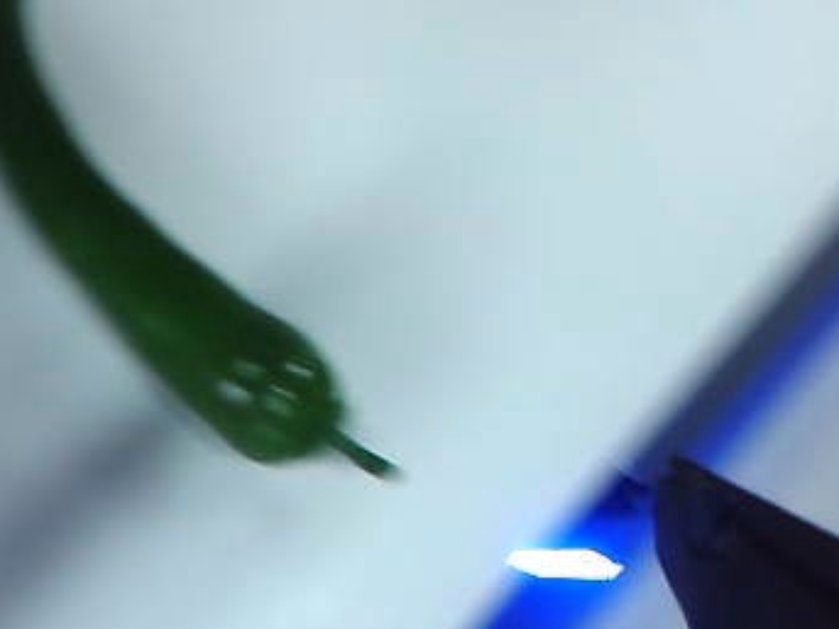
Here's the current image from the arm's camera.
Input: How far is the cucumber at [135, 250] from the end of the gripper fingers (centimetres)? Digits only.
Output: 12.2
